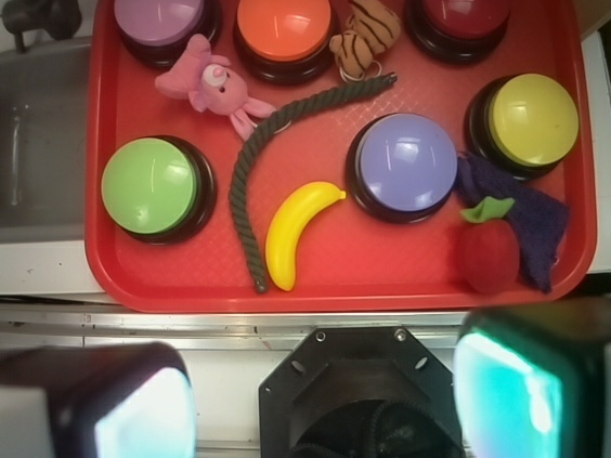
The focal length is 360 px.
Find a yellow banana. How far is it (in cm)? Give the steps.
Position in the image: (291, 232)
Edge pixels: (269, 275), (324, 182)
Size in pixels = √((324 − 269)² + (275 − 182)²) = 108 px
Actual size ≈ 8.2 cm
Distance = focal length × actual size / size in pixels = 360 × 8.2 / 108 = 27.3 cm
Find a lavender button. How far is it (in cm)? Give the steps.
Position in the image: (405, 162)
Edge pixels: (405, 113), (405, 220)
Size in pixels = 220 − 113 = 107 px
Actual size ≈ 7.9 cm
Distance = focal length × actual size / size in pixels = 360 × 7.9 / 107 = 26.6 cm
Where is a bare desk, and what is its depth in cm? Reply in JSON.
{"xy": [233, 365], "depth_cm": 28.3}
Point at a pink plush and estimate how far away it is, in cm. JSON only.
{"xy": [212, 79], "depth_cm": 25.9}
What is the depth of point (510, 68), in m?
0.30
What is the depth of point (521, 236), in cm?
27.4
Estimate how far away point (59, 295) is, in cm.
28.2
